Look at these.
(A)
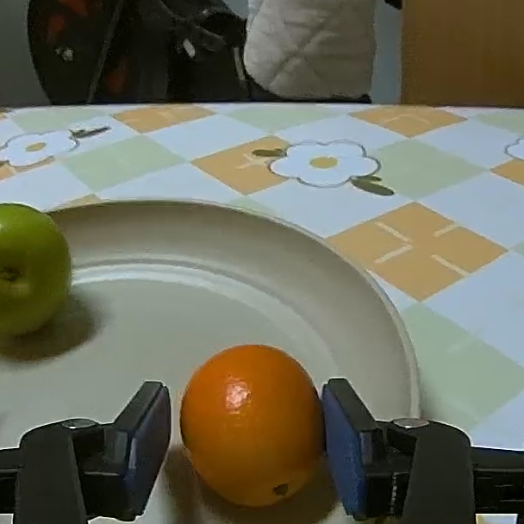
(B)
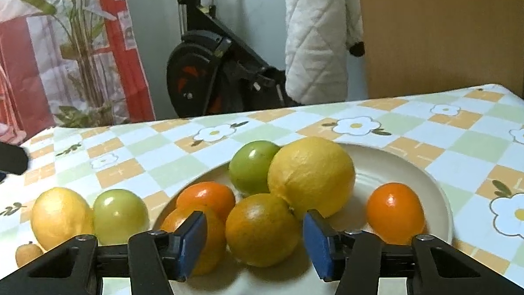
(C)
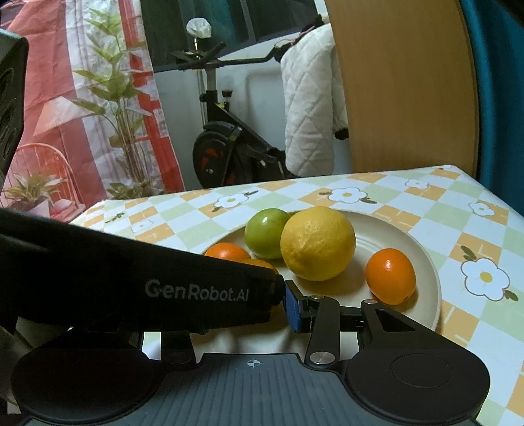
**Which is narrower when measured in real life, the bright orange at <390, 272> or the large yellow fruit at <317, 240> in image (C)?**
bright orange

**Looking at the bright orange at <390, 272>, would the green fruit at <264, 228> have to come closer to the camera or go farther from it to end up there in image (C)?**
closer

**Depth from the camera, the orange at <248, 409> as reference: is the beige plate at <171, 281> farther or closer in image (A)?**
farther

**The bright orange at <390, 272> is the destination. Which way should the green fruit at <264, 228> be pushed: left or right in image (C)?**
right

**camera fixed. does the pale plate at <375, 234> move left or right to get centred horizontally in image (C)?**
left

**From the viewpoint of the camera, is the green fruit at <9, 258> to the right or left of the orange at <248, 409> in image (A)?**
left

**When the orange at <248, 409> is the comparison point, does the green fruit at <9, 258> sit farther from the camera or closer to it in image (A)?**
farther

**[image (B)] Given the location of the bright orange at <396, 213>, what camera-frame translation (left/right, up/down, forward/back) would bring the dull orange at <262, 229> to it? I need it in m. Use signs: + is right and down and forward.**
(0.077, -0.006, 0.000)

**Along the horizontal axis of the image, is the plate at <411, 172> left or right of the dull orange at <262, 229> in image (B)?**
right

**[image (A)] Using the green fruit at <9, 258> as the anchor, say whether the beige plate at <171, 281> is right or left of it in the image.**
right

